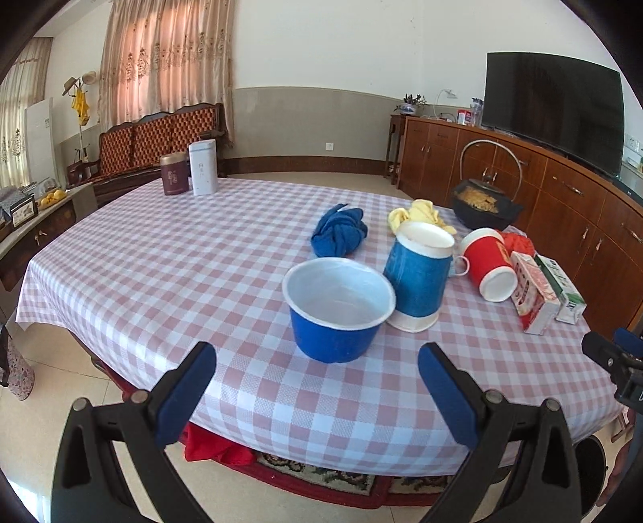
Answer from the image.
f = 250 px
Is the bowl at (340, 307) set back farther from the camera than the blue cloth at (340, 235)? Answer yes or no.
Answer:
No
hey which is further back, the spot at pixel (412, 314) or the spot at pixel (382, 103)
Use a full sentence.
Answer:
Out of the spot at pixel (412, 314) and the spot at pixel (382, 103), the one further from the camera is the spot at pixel (382, 103).
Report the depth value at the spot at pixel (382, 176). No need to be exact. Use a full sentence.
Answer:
The spot at pixel (382, 176) sits 2.7 m from the camera.
